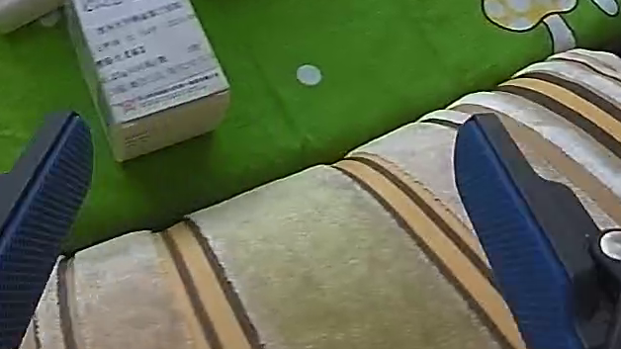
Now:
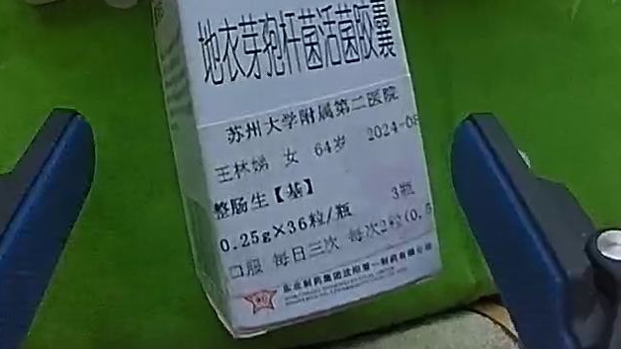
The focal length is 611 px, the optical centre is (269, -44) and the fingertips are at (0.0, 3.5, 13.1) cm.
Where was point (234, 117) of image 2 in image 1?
[100, 23]
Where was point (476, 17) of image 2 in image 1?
out of view
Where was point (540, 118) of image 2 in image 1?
[314, 50]
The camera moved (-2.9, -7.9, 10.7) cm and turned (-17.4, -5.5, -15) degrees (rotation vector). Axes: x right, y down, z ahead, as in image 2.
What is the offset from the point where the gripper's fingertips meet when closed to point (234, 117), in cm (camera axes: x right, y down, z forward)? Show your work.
In image 1: (100, 23)
Lens distortion: small
Without the rotation = (100, 23) rotated by (17.4, 5.5, 15) degrees = (171, -201)
Parallax in y = -201 − 117 = -318 px
Pixels from centre = -201 − (-44) = -157 px
Depth = (focal length × move down − pixels from centre × move ahead) ÷ parallax = (611 × (-7.9) − (-157) × 10.7) ÷ (-318) = (-4826.9 − (-1679.9)) ÷ (-318) = -3147 ÷ (-318) = 9.9 cm
Right of the camera = (x − centre x) × depth ÷ focal length = (234 − 269) × 9.9 ÷ 611 = -0.6 cm
Down from the camera = (y − centre y) × depth ÷ focal length = (117 − (-44)) × 9.9 ÷ 611 = 2.6 cm
From the fingertips = (right, down, depth) − fingertips = (-0.6, 2.6, 9.9) − (0.0, 3.5, 13.1) = (-0.6, -0.9, -3.2) cm
Between the fingers? maybe
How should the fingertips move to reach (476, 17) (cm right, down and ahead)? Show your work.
In image 1: out of view, so can't triangulate
Estimated depth ≈ 15.9 cm
Right of the camera ≈ 5.6 cm
Down from the camera ≈ 1.7 cm
From the fingertips = (right, down, depth) − fingertips = (5.6, 1.7, 15.9) − (0.0, 3.5, 13.1) = (5.6, -1.8, 2.8) cm
Between the fingers? no
